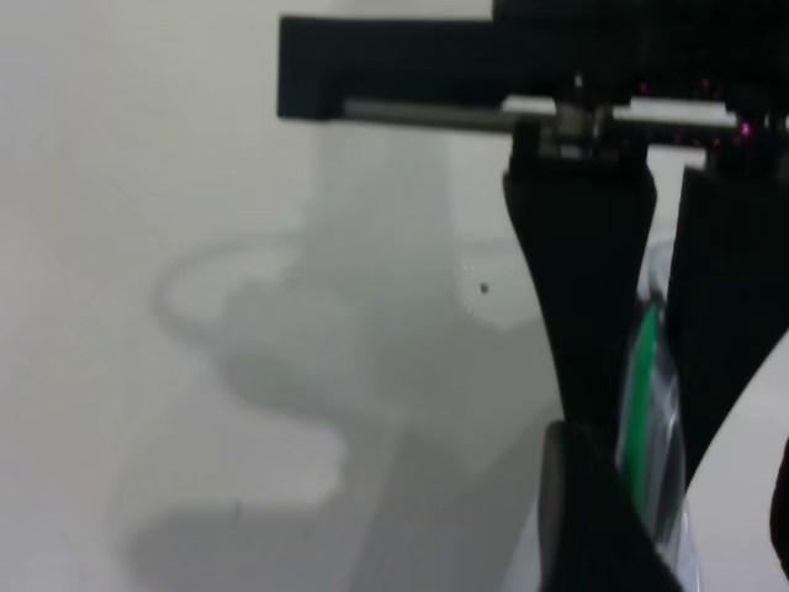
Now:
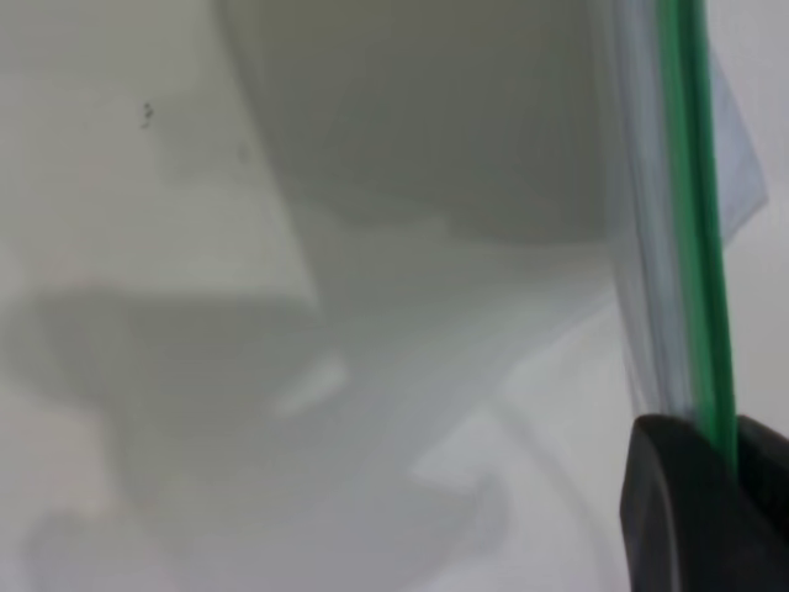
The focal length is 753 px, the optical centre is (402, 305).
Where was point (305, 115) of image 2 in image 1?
[356, 507]
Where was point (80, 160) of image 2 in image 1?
[180, 559]
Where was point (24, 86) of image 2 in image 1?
[144, 503]
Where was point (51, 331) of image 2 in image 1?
out of view
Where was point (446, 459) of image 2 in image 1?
out of view
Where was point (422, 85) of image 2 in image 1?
[451, 475]
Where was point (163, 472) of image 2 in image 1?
out of view
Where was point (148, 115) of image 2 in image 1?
[234, 518]
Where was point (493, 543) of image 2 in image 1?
out of view
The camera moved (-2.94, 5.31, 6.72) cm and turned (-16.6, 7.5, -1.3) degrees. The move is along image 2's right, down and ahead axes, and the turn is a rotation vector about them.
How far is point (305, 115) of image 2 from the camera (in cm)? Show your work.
Same point in image 1: (356, 507)
Lens distortion: small
With the camera's turn undone = (356, 507) rotated by (16.6, -7.5, 1.3) degrees = (256, 283)
Disparity in y = 283 - 115 = 168 px
Pixels from centre = 283 - 305 = -22 px
Depth = (focal length * move down - pixels from centre * move ahead) / disparity = (753 * 5.31 - (-22) * 6.72) / 168 = (3998.43 - (-147.84)) / 168 = 4146.27 / 168 = 24.7 cm
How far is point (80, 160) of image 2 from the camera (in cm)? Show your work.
Same point in image 1: (180, 559)
Lens distortion: small
With the camera's turn undone = (180, 559) rotated by (16.6, -7.5, 1.3) degrees = (79, 332)
Disparity in y = 332 - 160 = 172 px
Pixels from centre = 332 - 305 = 27 px
Depth = (focal length * move down - pixels from centre * move ahead) / disparity = (753 * 5.31 - 27 * 6.72) / 172 = (3998.43 - 181.44) / 172 = 3816.99 / 172 = 22.2 cm
